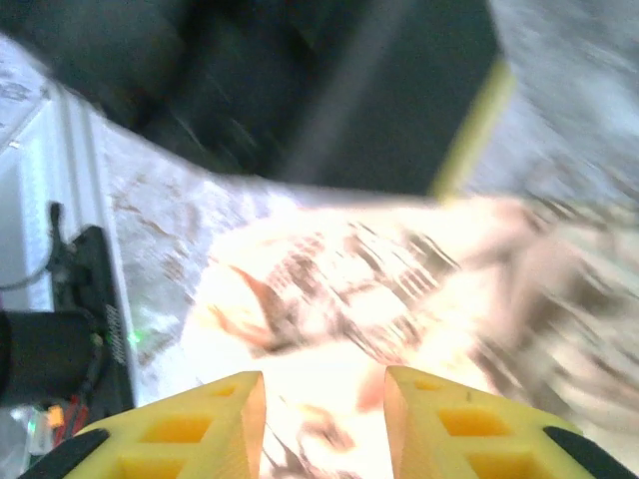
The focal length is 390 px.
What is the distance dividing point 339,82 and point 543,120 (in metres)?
0.143

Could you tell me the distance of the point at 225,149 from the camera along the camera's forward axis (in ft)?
0.207

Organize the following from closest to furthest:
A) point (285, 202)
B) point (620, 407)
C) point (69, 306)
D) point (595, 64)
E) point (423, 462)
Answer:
point (423, 462), point (620, 407), point (595, 64), point (285, 202), point (69, 306)

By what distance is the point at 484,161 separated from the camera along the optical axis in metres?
0.178

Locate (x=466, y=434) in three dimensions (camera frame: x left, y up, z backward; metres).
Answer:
(-0.027, -0.037, -0.073)

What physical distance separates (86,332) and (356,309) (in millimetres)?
203

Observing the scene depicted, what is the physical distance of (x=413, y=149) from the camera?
75 mm

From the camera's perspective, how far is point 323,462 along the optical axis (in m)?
0.191

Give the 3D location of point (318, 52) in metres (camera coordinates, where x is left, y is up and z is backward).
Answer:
(0.000, 0.032, -0.066)

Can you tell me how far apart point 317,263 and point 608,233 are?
0.430 feet

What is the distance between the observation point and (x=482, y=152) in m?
0.179

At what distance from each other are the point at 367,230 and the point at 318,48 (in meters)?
0.140

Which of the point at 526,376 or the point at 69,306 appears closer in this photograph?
the point at 526,376

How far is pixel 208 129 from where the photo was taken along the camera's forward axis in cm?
6.1

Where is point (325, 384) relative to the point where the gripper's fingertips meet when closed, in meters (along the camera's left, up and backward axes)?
(-0.002, -0.038, -0.104)

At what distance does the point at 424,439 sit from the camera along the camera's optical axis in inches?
2.39

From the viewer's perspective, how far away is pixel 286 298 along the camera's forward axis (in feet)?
0.718

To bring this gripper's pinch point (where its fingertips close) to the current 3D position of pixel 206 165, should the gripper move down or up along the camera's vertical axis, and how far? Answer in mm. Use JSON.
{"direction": "up", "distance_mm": 48}

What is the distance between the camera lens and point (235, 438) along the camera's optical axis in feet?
0.219

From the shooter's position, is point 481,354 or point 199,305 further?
point 199,305

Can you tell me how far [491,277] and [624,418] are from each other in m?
0.066

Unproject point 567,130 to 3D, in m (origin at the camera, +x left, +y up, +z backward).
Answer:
(-0.104, 0.046, -0.163)

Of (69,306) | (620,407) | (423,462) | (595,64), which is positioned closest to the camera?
(423,462)

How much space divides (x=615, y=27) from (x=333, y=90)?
16.7 centimetres

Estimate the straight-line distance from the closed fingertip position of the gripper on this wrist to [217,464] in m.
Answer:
0.040

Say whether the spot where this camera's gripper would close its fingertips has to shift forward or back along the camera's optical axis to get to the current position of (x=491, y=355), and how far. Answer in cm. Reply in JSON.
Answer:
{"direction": "forward", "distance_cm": 6.9}

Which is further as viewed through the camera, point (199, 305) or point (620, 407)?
point (199, 305)
